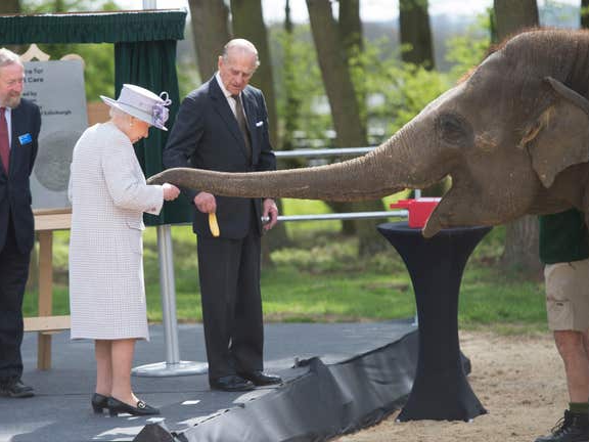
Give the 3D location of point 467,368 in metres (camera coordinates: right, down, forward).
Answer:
(1.38, 1.18, 20.23)

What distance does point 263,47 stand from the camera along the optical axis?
35156 millimetres

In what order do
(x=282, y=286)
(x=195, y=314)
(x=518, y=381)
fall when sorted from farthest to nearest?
(x=282, y=286), (x=195, y=314), (x=518, y=381)

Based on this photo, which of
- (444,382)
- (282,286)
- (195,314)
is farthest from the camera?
(282,286)

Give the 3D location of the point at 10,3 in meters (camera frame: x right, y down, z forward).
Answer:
(-3.70, -2.84, 33.06)

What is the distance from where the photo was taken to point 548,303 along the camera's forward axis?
47.9 ft

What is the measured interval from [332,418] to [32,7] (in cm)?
3482

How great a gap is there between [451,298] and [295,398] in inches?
57.8

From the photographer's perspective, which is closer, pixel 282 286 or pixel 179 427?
pixel 179 427

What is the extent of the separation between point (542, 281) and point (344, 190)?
17.6 meters

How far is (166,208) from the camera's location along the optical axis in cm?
1794

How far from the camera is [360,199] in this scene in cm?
1201

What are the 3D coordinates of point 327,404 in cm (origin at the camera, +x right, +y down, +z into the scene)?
(21, 116, 1606)

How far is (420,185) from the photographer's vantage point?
40.0 feet

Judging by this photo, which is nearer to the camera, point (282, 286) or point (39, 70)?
point (39, 70)

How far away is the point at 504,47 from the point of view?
40.1 feet

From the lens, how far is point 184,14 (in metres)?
17.6

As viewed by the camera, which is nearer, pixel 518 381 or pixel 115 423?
pixel 115 423

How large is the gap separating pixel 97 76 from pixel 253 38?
20.2 meters

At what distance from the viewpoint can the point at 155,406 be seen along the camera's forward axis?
49.1 feet

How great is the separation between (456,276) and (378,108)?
29272mm

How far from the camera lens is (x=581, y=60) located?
11977 mm

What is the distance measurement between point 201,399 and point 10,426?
1.53m
